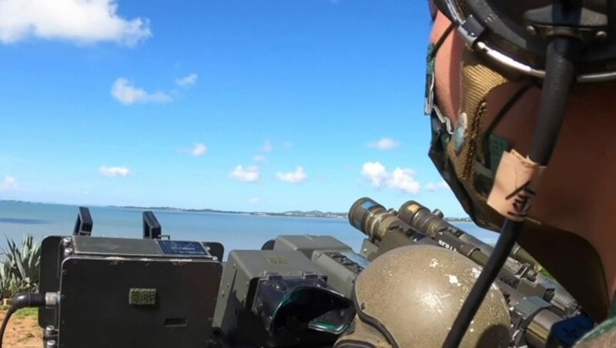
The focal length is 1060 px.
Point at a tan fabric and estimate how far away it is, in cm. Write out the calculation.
Location: (515, 185)
Edge pixels: (507, 217), (522, 156)
Span in the image = √((522 − 507)² + (217 − 156)²) = 63 px
True span ≈ 5.0 cm
Depth = focal length × true span / span in the image = 1060 × 5.0 / 63 = 84.1 cm
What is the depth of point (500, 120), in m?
0.88
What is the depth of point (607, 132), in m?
0.85
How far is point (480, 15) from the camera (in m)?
0.87
